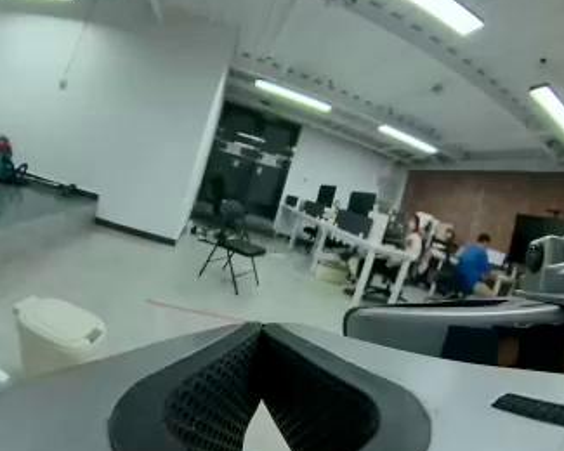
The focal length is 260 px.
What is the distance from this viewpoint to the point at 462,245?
14.534 feet

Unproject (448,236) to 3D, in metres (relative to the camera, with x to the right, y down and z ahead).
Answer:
(2.455, 0.202, 3.615)

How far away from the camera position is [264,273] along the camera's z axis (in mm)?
3075

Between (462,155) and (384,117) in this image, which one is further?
(462,155)

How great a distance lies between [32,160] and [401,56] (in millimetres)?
4459

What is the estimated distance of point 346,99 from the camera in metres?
3.80

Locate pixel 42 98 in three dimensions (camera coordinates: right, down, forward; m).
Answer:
(-2.831, -1.473, 2.162)

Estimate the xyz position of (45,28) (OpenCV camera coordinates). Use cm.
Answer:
(-289.5, -240.7, 196.1)

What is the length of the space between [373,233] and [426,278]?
225.0 centimetres

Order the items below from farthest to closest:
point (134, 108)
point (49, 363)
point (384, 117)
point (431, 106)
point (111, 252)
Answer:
point (384, 117) → point (431, 106) → point (134, 108) → point (111, 252) → point (49, 363)

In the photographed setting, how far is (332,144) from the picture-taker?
476.0cm

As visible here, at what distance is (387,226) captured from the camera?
2605 mm

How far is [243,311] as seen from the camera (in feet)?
6.53

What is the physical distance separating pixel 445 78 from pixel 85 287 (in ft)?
13.11

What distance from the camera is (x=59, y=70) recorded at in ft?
7.08

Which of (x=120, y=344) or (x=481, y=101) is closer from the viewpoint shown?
(x=120, y=344)

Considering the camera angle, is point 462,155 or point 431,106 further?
point 462,155

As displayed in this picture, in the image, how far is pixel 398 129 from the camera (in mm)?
4033

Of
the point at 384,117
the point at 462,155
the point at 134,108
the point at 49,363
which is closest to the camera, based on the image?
the point at 49,363

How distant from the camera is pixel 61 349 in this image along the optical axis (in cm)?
56.8

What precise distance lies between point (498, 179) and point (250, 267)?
4429 millimetres

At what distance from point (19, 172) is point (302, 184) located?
4.22m

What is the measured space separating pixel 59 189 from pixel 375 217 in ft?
11.48
